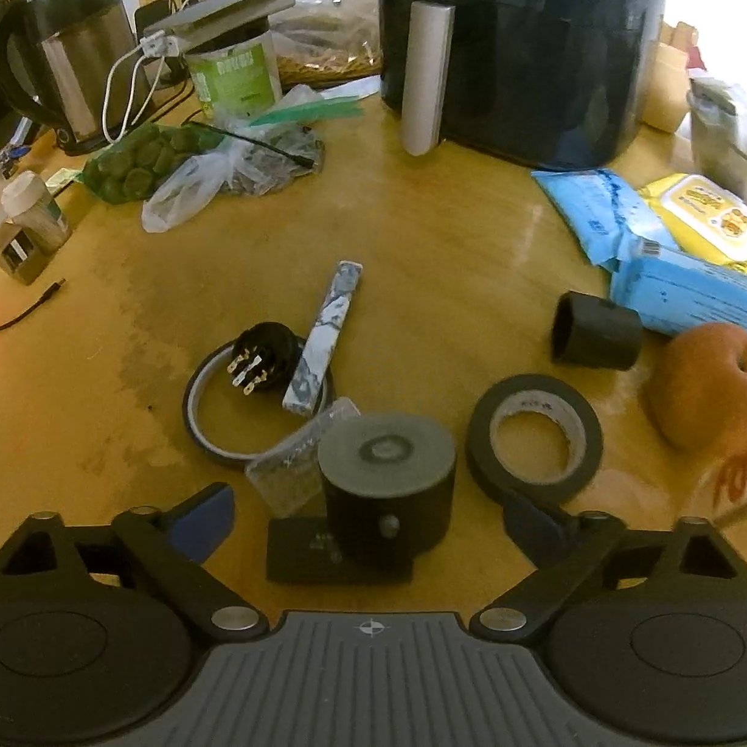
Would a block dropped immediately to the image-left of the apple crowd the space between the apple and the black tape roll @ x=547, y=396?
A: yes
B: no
A
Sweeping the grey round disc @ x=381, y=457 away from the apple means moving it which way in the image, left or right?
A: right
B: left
B
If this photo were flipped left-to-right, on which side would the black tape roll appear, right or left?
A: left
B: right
A
